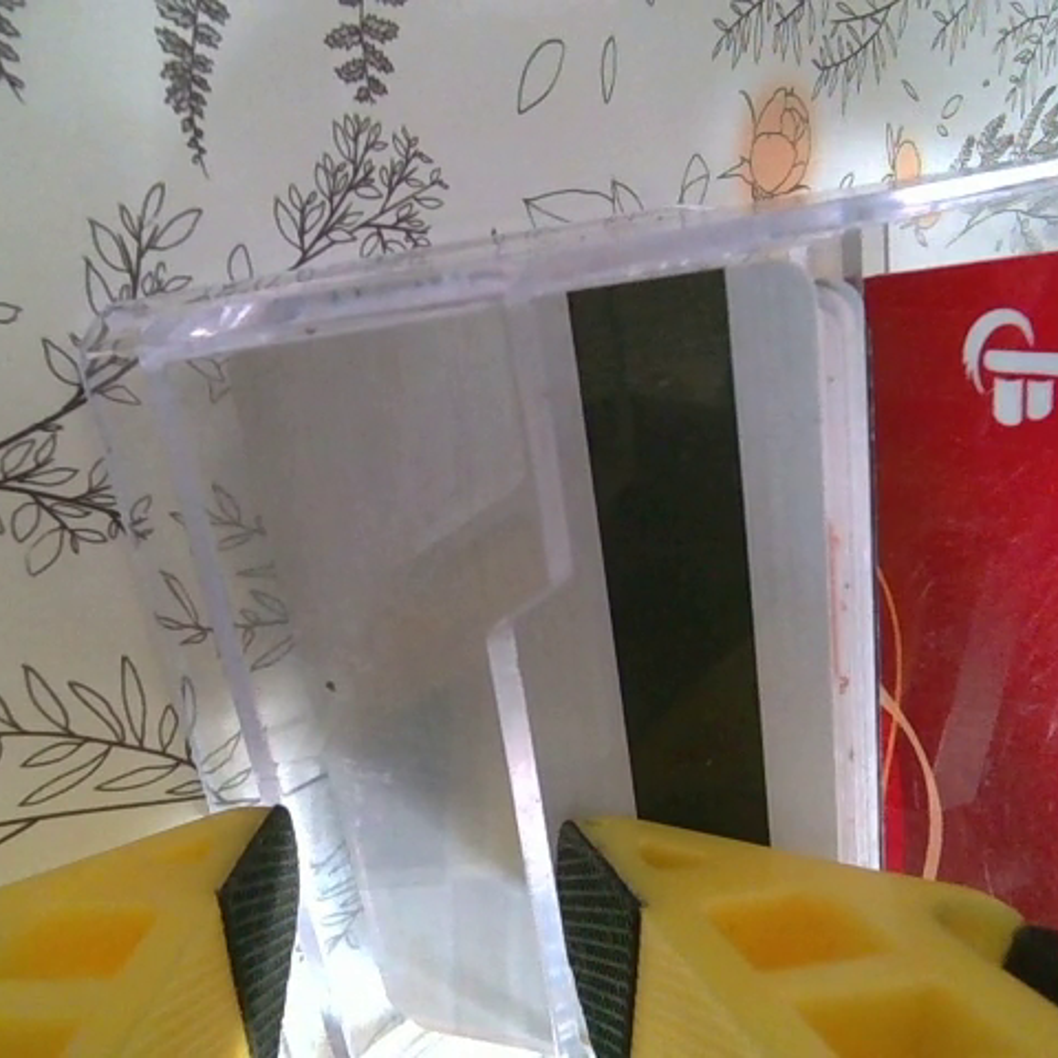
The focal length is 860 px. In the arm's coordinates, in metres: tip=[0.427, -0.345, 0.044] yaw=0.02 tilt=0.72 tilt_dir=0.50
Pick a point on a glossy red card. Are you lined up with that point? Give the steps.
Glossy red card: pixel (1010, 554)
Going straight down, the gripper lands at: (462, 844)
Gap right in the picture: about 0.037 m
Gap up in the picture: about 0.032 m
Picture right, in the arm's axes = (cos(yaw), sin(yaw)) = (cos(0.02), sin(0.02)) = (1.000, 0.020)
Picture up, in the arm's axes = (-sin(yaw), cos(yaw)) = (-0.020, 1.000)
Move = gap right * picture right + gap up * picture up = 0.037 * (1.000, 0.020) + 0.032 * (-0.020, 1.000) = (0.036, 0.033) m
New position = tip + move = (0.427, -0.345) + (0.036, 0.033) = (0.463, -0.312) m
Length of the move = sqrt(0.036^2 + 0.033^2) = 0.049 m
Lined up (within 0.02 m)? 0.049 >= 0.02, so no
